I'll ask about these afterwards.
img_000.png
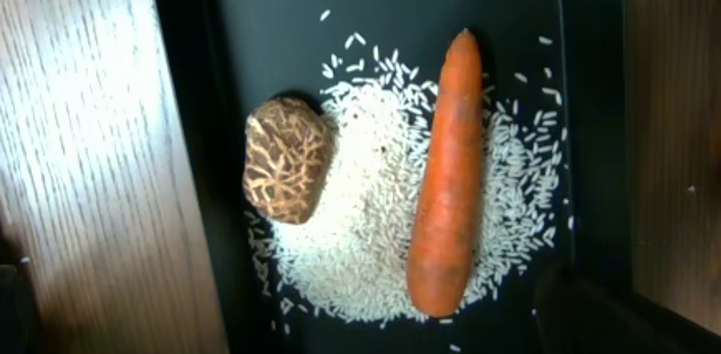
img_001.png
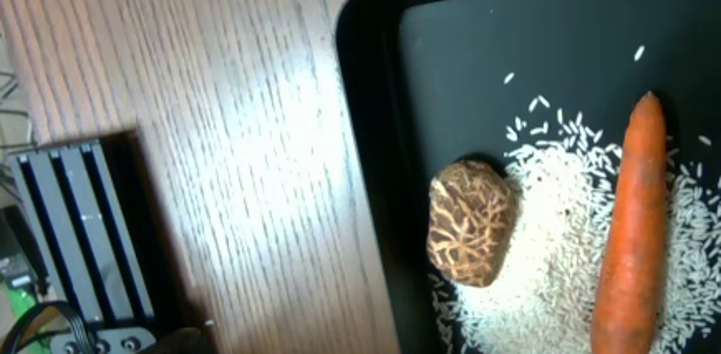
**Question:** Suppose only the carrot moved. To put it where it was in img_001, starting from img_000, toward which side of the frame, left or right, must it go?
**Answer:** right

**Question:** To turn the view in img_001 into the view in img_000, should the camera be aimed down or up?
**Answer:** down

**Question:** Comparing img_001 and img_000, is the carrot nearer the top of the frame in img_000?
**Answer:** yes

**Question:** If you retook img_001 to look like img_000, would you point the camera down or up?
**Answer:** down

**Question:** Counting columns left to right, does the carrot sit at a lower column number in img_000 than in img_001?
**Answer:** yes

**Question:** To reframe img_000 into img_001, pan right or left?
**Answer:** left

